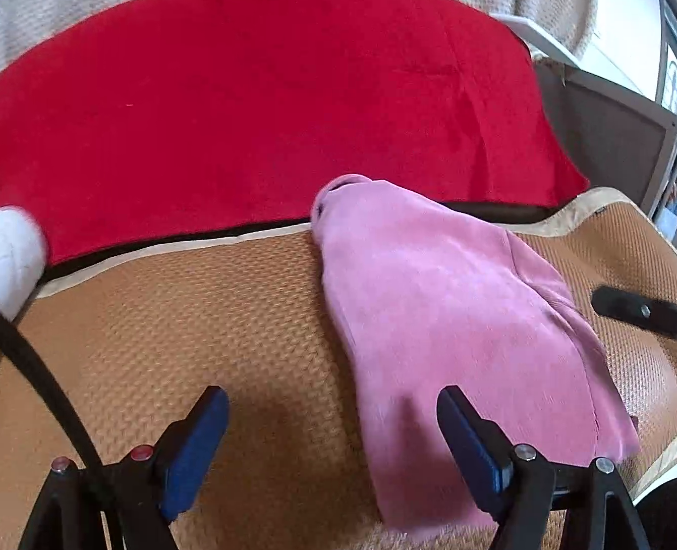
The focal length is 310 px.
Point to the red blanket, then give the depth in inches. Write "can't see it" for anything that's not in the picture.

(257, 110), 17.2 in

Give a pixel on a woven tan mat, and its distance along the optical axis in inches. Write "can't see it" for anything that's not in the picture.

(211, 313), 11.5 in

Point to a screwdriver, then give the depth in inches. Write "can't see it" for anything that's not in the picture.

can't see it

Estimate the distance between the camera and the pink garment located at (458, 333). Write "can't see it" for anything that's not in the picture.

about 7.2 in

